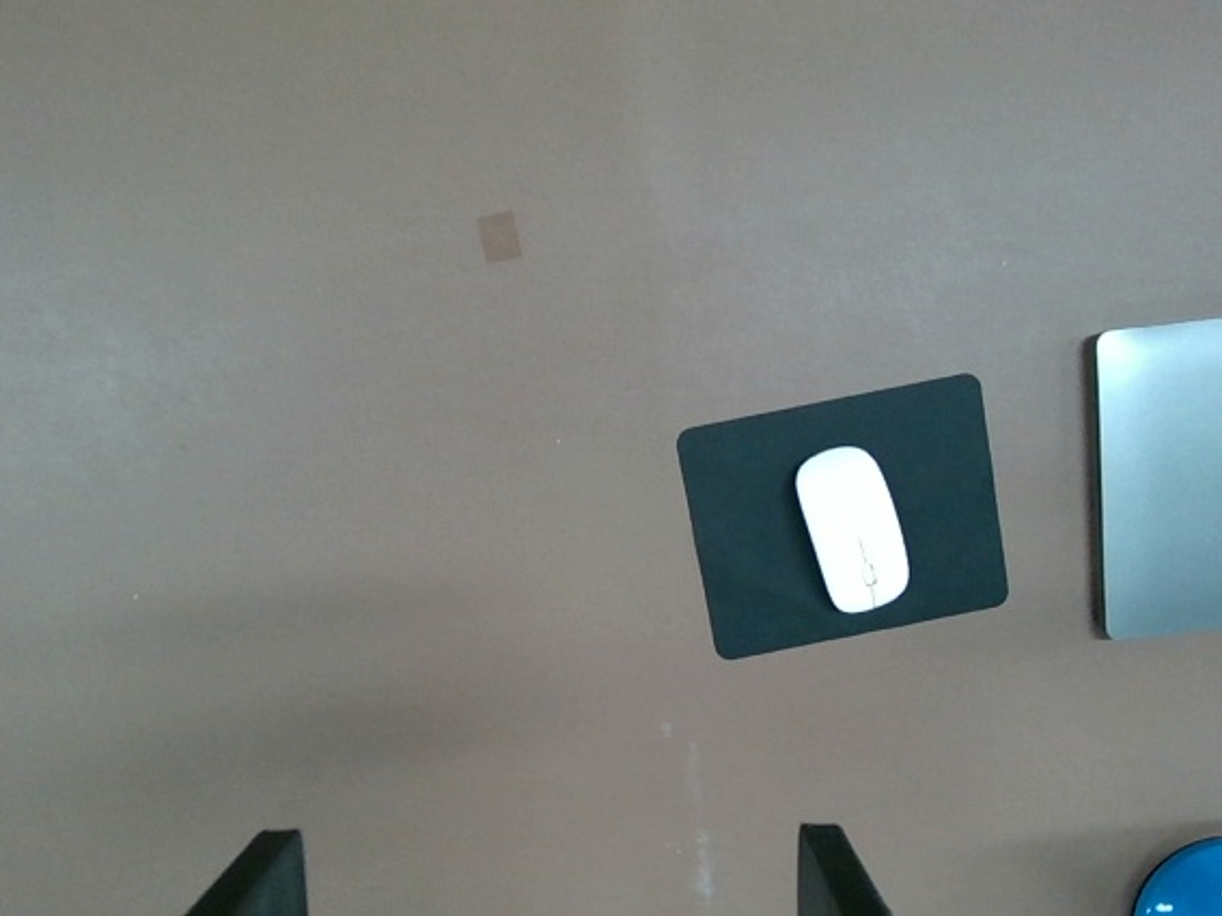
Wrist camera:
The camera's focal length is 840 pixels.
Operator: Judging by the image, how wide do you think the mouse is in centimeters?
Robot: 5.8 cm
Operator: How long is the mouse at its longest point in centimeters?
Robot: 11.3 cm
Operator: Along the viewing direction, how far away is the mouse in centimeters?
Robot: 55.4 cm
